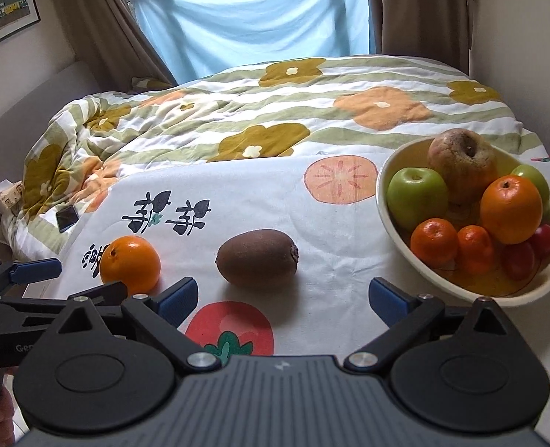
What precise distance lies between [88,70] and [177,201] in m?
1.623

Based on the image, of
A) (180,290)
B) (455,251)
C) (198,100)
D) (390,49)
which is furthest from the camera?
(390,49)

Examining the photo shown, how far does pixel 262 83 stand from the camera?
3.330 feet

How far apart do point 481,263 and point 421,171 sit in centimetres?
8.9

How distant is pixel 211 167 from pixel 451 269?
0.302 meters

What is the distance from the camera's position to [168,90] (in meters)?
1.224

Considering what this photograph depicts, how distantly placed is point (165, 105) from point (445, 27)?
55.24 inches

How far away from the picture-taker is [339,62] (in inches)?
38.69

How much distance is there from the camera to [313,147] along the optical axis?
61.9 cm

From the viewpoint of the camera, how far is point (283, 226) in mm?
261

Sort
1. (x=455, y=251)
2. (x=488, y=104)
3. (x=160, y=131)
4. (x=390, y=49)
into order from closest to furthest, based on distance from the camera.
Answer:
(x=455, y=251), (x=488, y=104), (x=160, y=131), (x=390, y=49)

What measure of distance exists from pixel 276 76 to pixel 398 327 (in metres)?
1.140

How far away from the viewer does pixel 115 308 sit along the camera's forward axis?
3.26 inches

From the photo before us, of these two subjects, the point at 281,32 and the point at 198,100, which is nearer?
the point at 198,100

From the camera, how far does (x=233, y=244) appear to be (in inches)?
8.54

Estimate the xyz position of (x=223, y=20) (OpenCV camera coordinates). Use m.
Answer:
(-0.296, -1.120, 1.198)

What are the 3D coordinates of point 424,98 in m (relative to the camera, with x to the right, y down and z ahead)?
(0.483, -0.400, 0.725)

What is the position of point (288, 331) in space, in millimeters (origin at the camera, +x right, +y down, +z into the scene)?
(10, 80, 193)

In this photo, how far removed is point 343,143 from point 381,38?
0.971 m

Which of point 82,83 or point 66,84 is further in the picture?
point 82,83

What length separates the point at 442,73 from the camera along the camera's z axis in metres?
0.843

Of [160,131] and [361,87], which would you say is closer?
[361,87]

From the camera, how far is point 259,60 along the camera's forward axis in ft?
4.490
